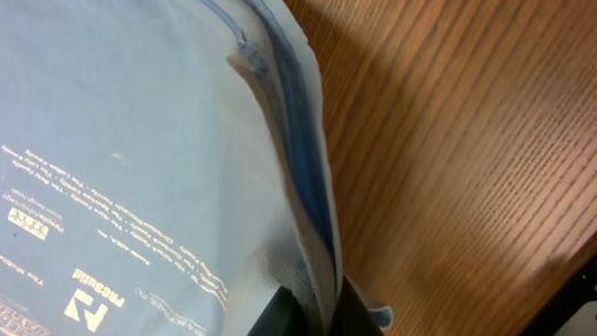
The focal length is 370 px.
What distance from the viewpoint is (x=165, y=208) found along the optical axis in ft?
1.027

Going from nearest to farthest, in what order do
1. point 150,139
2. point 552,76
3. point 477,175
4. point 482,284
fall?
point 552,76, point 477,175, point 482,284, point 150,139

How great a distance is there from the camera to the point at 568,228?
24.3 centimetres

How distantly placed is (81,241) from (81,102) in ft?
0.435

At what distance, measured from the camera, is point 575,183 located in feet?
0.763

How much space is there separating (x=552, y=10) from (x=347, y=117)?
0.453 ft

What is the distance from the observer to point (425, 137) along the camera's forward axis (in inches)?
9.68

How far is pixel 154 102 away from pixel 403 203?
0.665 feet

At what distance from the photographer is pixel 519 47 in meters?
0.215

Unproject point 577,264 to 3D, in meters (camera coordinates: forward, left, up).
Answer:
(0.249, -0.198, -0.069)

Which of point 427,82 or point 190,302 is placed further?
point 190,302

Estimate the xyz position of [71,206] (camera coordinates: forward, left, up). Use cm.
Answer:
(33.7, 20.4, -3.4)

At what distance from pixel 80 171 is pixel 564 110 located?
37.3 centimetres

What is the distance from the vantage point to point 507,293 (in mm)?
268

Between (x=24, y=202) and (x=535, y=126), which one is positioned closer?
(x=535, y=126)

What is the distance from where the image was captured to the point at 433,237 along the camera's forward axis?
0.878ft

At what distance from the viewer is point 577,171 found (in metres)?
0.230

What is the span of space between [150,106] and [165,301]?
18.3cm

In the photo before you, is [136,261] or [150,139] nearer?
[150,139]

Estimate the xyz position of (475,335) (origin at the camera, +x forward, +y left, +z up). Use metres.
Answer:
(0.286, -0.141, -0.134)

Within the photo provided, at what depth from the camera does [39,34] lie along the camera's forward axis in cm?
28.8

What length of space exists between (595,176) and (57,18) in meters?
0.399

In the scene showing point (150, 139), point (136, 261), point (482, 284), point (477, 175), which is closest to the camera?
point (477, 175)
